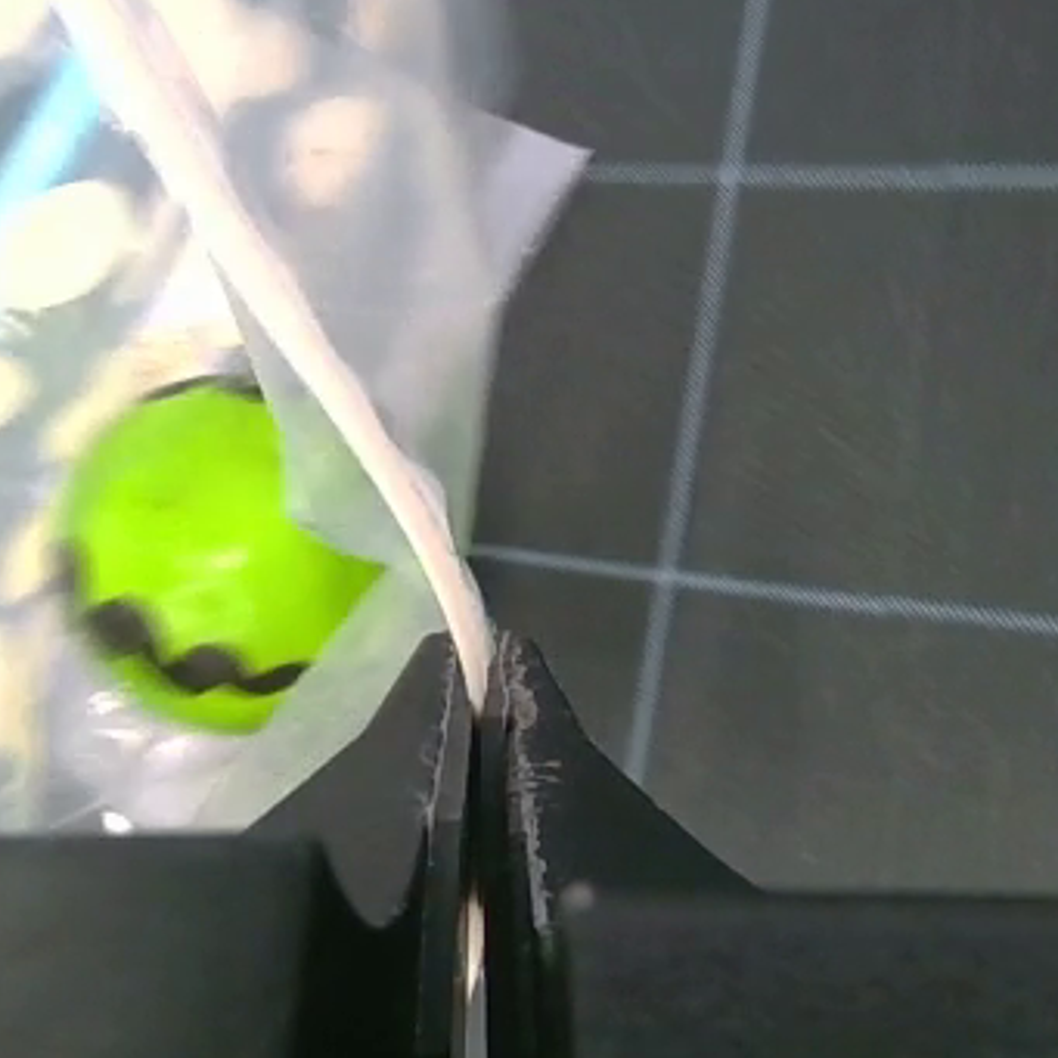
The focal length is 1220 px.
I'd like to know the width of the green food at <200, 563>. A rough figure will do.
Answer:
~5 centimeters
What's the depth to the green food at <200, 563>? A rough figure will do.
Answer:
~25 centimeters
